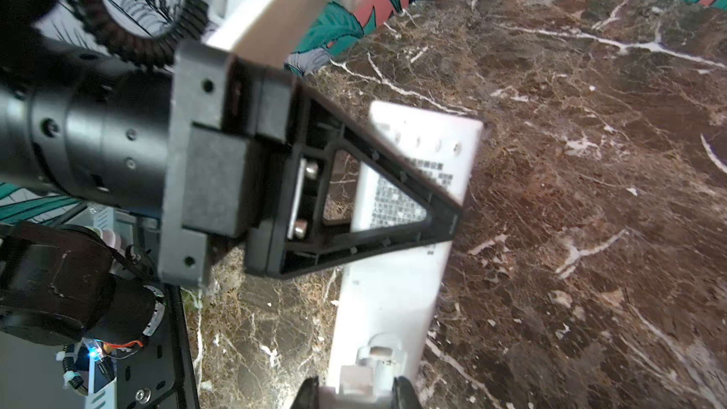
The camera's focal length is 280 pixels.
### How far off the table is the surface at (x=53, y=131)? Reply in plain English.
Its height is 234 mm.

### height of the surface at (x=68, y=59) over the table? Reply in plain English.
Its height is 242 mm.

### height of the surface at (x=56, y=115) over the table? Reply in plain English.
Its height is 237 mm.

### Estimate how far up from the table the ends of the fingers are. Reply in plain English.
The tips are 166 mm up.

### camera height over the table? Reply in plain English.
The camera is at 268 mm.

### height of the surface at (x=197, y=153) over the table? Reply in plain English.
Its height is 227 mm.

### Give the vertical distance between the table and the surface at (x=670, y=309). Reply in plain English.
It's 0 mm up.

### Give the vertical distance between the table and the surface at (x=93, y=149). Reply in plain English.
It's 227 mm up.

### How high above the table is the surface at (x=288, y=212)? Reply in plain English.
It's 195 mm up.

